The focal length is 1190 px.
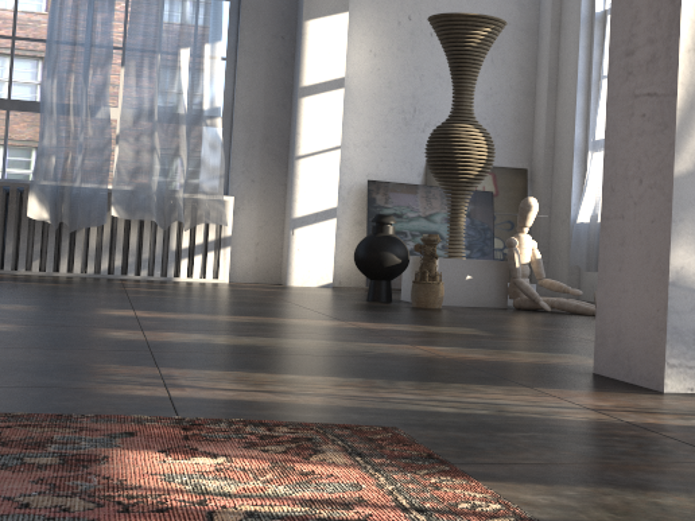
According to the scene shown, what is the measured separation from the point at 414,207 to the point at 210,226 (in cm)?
213

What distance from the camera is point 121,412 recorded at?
283 cm

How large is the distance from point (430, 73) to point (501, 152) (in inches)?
45.9

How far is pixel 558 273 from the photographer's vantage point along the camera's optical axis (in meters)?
12.3

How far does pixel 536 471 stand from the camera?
7.38 ft

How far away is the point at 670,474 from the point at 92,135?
10.0 m

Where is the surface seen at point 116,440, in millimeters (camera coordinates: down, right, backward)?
(335, -426, -2318)

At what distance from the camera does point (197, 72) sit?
11992 millimetres

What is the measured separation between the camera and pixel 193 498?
1.85 metres

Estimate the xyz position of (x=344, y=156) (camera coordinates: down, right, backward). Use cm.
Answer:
(-109, -3, -1256)

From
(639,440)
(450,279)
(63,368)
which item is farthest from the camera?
(450,279)

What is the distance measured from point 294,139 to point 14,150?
8.77 ft

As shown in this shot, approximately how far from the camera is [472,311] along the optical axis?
8.49 m

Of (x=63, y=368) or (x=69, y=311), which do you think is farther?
(x=69, y=311)

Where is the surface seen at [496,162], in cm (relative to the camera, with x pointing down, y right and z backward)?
(-107, 162, -1289)

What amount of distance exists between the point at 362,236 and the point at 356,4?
2448mm

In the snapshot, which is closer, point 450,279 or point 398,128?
point 450,279

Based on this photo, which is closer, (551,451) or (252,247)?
(551,451)

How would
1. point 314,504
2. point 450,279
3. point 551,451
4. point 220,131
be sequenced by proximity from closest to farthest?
point 314,504 < point 551,451 < point 450,279 < point 220,131

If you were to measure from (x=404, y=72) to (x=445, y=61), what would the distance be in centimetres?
47

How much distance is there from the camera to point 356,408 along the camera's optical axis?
10.0ft

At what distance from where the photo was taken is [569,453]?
248 cm

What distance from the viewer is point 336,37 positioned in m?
12.1
